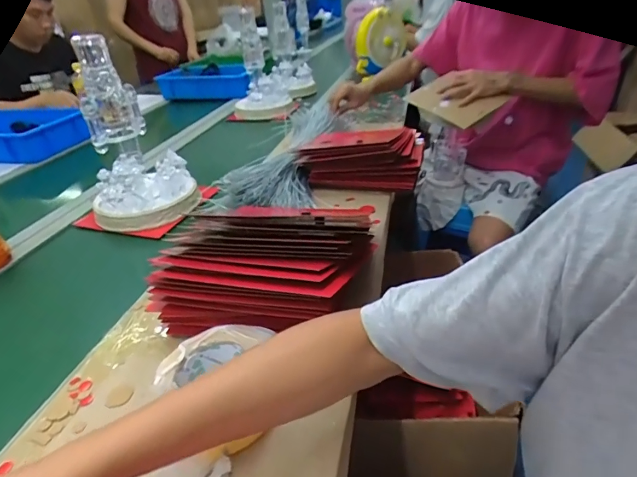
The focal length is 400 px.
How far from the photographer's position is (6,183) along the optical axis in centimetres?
113.3

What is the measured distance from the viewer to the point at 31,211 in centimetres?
120.5

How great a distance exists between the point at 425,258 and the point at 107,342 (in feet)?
2.68

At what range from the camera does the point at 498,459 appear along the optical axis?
678 millimetres

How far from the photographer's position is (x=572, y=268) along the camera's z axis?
0.22m

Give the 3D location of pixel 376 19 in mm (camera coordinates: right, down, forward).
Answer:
(313, -1177, 2151)

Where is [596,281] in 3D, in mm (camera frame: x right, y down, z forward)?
(148, 23, 214)

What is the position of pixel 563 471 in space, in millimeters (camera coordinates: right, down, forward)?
(173, 165, 282)

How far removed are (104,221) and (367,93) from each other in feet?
3.03

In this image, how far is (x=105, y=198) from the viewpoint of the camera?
2.578 feet

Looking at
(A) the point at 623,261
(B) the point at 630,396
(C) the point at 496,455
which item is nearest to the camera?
(A) the point at 623,261

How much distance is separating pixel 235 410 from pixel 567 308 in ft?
0.72

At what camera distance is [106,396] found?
44.6 cm

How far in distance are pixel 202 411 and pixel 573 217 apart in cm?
26.0

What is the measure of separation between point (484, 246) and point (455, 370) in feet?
3.46

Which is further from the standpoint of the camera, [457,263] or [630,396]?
[457,263]

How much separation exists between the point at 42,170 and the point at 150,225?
661 mm

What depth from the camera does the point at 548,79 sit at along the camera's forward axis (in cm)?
107.9

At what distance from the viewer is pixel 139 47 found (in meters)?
2.45

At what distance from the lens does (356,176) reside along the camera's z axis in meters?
0.81

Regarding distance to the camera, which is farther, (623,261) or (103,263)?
(103,263)

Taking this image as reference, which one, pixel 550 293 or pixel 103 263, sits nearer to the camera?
pixel 550 293

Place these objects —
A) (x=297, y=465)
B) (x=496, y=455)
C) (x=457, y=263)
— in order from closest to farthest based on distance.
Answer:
1. (x=297, y=465)
2. (x=496, y=455)
3. (x=457, y=263)
